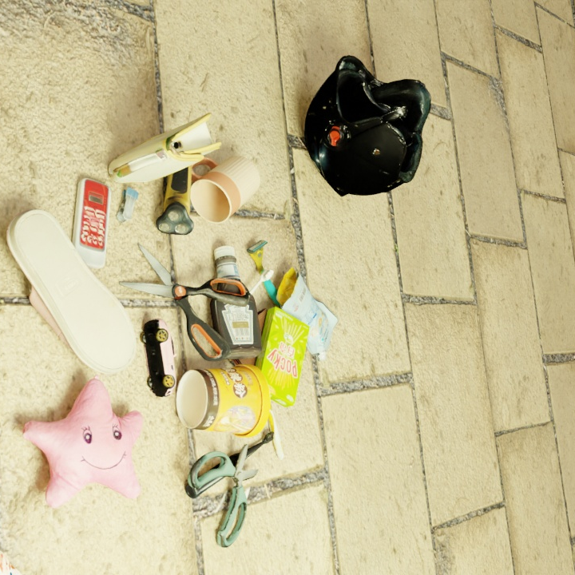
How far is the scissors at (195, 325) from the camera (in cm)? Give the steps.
Opposite edges: (140, 245), (242, 356)
Physical span across the line of sight ~ 24.2 cm
Apparent span = sqrt((242 - 140)**2 + (356 - 245)**2) = 151 px
Focal length ~ 730 px
Depth = focal length * physical span / apparent span = 730 * 24.2 / 151 = 117.0 cm
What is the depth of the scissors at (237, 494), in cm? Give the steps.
Opposite edges: (246, 445), (220, 546)
Physical span across the line of sight ~ 16.8 cm
Apparent span = sqrt((246 - 220)**2 + (546 - 445)**2) = 104 px
Depth = focal length * physical span / apparent span = 730 * 16.8 / 104 = 117.9 cm
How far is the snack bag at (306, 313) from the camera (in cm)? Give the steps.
Opposite edges: (284, 275), (329, 346)
Physical span across the line of sight ~ 15.9 cm
Apparent span = sqrt((329 - 284)**2 + (346 - 275)**2) = 84 px
Depth = focal length * physical span / apparent span = 730 * 15.9 / 84 = 138.2 cm
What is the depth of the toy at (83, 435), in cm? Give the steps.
Opposite edges: (97, 378), (50, 506)
Physical span across the line of sight ~ 18.9 cm
Apparent span = sqrt((97 - 50)**2 + (506 - 378)**2) = 136 px
Depth = focal length * physical span / apparent span = 730 * 18.9 / 136 = 101.4 cm
